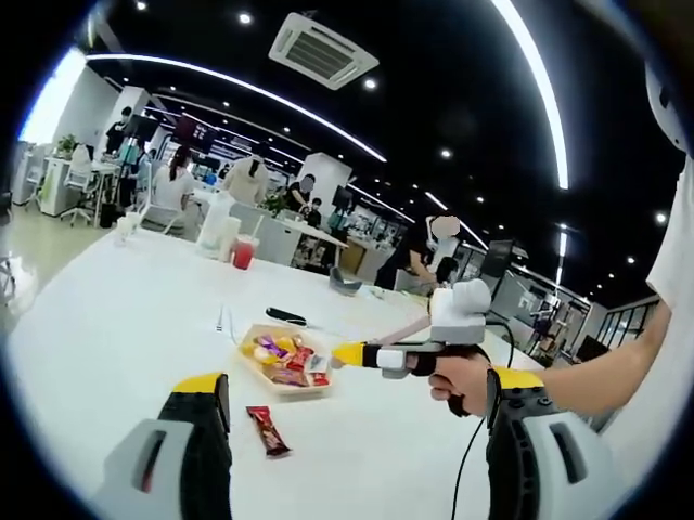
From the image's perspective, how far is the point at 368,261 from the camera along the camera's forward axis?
5.04 metres

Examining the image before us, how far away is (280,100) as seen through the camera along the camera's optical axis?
108.87 inches

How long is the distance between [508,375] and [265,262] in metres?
1.05

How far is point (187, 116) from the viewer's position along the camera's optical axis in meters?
1.61

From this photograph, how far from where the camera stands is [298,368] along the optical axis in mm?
418

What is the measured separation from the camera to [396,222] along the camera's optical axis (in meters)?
5.59

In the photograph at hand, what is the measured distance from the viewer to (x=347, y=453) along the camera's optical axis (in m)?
0.27

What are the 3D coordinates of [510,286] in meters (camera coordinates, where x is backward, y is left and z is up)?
(-4.976, -4.071, -0.506)

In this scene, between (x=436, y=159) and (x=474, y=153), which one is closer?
(x=474, y=153)

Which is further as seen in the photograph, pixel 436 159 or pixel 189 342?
pixel 436 159

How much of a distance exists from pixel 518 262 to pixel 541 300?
1.28m

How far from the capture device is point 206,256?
2.473ft

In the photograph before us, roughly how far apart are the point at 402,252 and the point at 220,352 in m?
1.59

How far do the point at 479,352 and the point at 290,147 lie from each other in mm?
6631

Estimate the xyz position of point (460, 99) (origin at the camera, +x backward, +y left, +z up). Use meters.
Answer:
(-1.992, -1.280, 2.029)

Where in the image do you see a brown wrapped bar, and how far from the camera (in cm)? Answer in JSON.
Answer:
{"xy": [266, 431], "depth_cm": 24.3}

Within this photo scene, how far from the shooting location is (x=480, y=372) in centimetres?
20.3

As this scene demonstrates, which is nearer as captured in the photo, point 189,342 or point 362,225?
point 189,342
